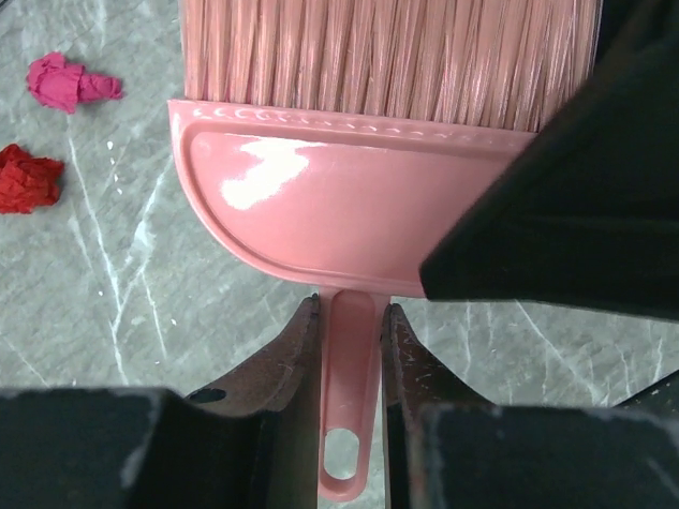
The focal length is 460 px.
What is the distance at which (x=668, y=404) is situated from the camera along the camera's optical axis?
307 mm

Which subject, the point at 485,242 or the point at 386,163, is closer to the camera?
the point at 485,242

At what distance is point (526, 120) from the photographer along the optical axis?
0.127 m

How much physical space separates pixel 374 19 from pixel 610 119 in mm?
70

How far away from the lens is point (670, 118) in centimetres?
8.0

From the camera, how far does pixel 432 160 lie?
0.132 m

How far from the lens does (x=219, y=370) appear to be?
31.4 cm

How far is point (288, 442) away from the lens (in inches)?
2.76

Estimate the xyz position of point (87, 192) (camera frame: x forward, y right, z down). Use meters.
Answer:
(0.307, -0.160, -0.040)

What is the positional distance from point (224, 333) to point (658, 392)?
304mm

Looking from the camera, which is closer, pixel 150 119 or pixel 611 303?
pixel 611 303

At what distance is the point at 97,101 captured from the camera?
30.3 centimetres

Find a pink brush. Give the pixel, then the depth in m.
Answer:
(353, 200), 0.137 m

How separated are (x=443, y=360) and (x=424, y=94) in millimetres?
221

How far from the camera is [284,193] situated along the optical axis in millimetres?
139

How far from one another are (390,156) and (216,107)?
5.1 cm

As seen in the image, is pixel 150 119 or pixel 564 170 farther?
pixel 150 119

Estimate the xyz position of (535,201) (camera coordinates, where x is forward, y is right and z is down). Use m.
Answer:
(0.098, 0.043, -0.011)
